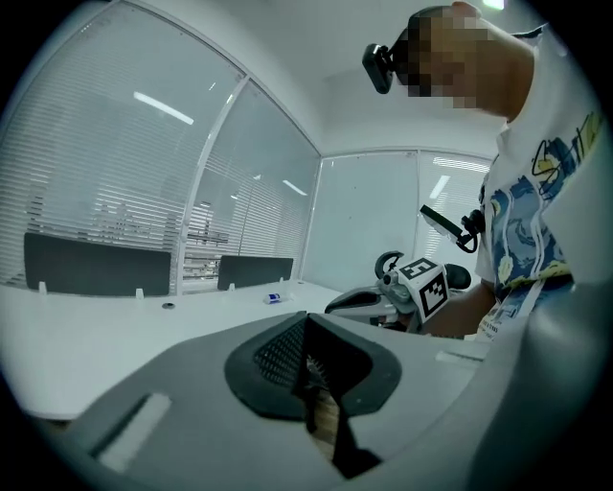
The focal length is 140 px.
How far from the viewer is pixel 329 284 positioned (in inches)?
58.46

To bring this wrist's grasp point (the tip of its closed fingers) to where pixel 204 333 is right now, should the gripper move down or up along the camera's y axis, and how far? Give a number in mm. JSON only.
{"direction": "down", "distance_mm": 301}

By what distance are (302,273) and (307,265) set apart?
126 mm

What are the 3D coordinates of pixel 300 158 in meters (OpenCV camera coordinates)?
(-0.061, -0.871, 1.369)

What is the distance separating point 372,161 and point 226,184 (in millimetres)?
1432

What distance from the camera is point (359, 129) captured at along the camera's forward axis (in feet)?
4.790

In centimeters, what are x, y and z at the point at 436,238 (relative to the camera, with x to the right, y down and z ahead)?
(114.1, -4.1, 101.7)

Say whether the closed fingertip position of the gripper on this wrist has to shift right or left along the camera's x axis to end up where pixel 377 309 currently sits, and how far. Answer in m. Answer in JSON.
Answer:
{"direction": "right", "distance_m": 0.095}

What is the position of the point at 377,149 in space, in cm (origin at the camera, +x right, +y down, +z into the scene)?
(78.1, -102.4, 132.0)

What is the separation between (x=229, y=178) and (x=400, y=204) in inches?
56.48

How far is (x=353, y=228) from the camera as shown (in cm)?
141.0

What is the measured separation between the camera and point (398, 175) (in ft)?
3.992

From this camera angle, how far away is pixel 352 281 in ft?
4.471

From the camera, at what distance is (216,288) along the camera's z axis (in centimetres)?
82.0

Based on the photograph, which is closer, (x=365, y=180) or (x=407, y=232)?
(x=407, y=232)

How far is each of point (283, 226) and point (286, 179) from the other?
1.430ft

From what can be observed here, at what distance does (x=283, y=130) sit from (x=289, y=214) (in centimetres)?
78.6

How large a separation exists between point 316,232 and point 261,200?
2.492ft

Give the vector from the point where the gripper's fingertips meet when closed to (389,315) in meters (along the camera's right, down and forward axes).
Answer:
(0.111, 0.050, 0.067)

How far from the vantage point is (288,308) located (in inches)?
33.52

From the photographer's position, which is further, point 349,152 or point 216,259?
point 349,152

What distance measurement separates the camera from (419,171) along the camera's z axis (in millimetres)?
1116

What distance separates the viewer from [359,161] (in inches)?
56.56

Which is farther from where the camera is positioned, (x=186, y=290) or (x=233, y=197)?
(x=233, y=197)

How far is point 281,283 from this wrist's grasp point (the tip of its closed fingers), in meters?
1.278

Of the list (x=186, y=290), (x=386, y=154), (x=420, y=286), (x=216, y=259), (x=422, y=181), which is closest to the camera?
(x=420, y=286)

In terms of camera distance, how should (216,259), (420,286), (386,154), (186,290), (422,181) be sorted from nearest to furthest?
1. (420,286)
2. (186,290)
3. (216,259)
4. (422,181)
5. (386,154)
